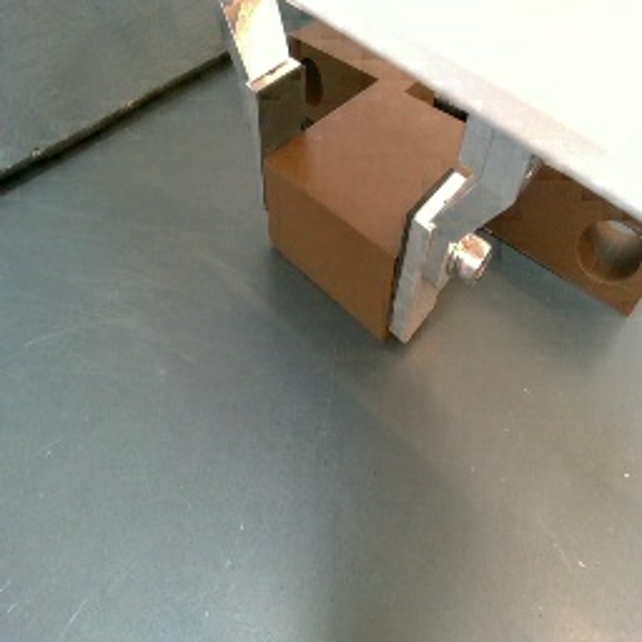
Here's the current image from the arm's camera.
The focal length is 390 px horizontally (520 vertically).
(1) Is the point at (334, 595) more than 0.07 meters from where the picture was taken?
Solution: Yes
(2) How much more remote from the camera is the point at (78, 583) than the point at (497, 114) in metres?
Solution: 0.032 meters more distance.
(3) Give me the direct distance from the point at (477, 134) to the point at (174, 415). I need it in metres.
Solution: About 0.105 meters, straight-line.
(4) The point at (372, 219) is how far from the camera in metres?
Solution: Roughly 0.138 meters from the viewpoint.
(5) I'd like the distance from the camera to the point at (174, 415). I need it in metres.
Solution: Looks like 0.124 meters.
